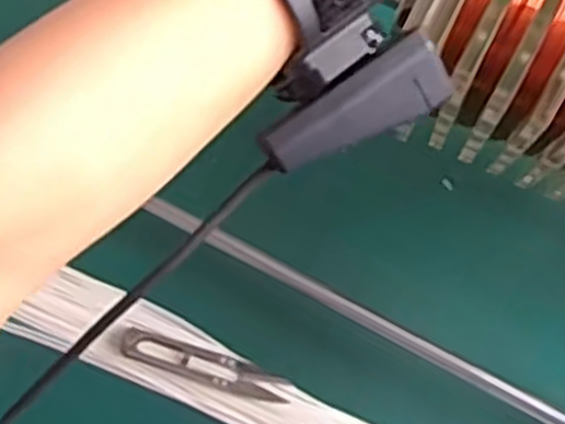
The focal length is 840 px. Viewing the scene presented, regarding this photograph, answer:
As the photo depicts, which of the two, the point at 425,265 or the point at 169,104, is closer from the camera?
the point at 169,104

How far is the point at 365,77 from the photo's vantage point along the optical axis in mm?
301

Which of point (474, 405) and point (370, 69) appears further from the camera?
point (474, 405)

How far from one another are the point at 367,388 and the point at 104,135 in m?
0.397

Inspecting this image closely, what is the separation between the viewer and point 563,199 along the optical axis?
0.572 meters

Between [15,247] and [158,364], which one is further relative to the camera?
[158,364]

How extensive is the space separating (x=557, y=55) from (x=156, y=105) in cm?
38.1

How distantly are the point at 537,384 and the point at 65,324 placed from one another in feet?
1.015

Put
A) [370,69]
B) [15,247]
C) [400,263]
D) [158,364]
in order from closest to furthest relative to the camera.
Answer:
[15,247] → [370,69] → [158,364] → [400,263]

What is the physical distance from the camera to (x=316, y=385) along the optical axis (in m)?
0.605

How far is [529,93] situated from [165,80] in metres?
0.377

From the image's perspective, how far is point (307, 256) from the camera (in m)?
0.635

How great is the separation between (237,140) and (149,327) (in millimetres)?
164

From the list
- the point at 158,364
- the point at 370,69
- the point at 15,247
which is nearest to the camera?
the point at 15,247

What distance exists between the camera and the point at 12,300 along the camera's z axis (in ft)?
0.853

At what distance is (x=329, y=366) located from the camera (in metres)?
0.604

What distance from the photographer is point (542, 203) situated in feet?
1.900

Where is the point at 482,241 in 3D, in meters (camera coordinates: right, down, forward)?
(0.136, 0.020, 0.600)

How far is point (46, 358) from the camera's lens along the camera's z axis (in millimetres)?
472

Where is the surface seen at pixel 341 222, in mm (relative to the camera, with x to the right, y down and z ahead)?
(42, 8, 629)

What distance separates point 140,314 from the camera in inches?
19.85

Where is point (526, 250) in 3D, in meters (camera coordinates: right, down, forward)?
(0.161, 0.025, 0.586)

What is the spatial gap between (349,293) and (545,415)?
16.9 cm
